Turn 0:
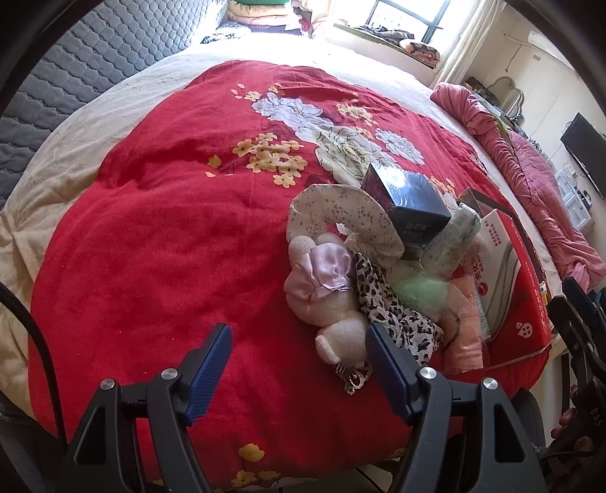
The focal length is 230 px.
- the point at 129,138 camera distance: 20.1 centimetres.
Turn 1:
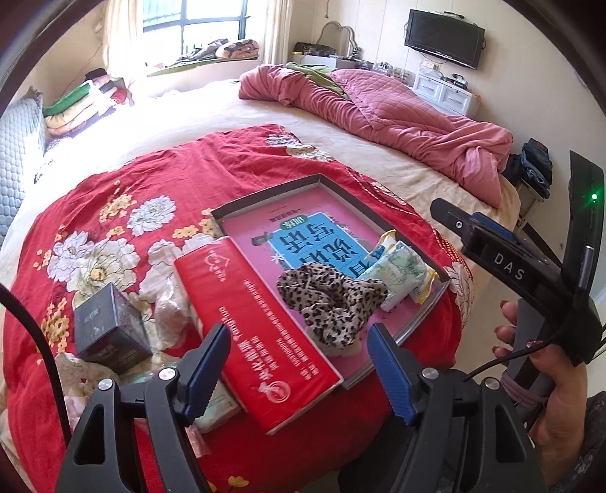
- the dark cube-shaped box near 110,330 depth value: 16.8 centimetres.
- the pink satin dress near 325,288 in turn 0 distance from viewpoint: 15.4 centimetres.
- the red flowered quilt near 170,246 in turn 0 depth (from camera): 16.8 centimetres.
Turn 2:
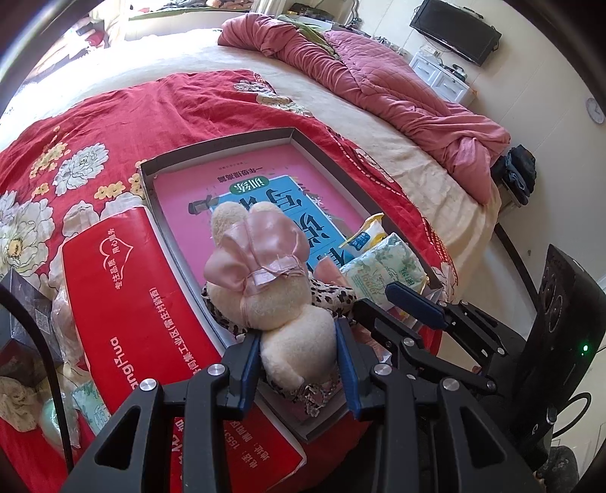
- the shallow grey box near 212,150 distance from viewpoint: 24.7 centimetres.
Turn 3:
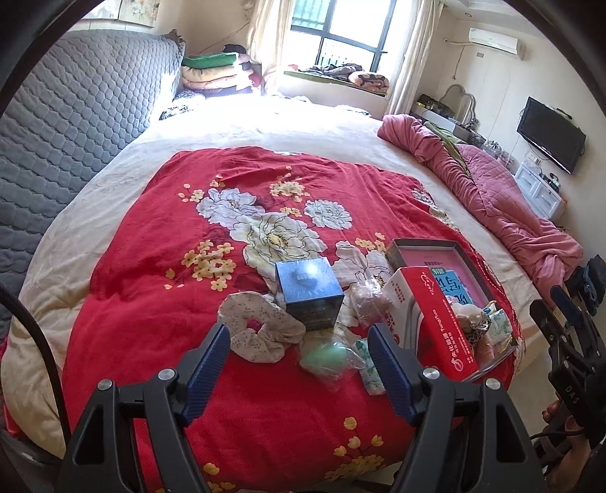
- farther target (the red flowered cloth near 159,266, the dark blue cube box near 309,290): The red flowered cloth.
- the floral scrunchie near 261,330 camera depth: 27.9 centimetres.
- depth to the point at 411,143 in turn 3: 95.8 centimetres.
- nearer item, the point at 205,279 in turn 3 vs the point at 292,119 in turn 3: The point at 205,279 in turn 3.
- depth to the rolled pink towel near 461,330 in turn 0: 17.3 centimetres.
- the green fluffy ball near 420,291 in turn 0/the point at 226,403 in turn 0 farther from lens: The green fluffy ball near 420,291 in turn 0.
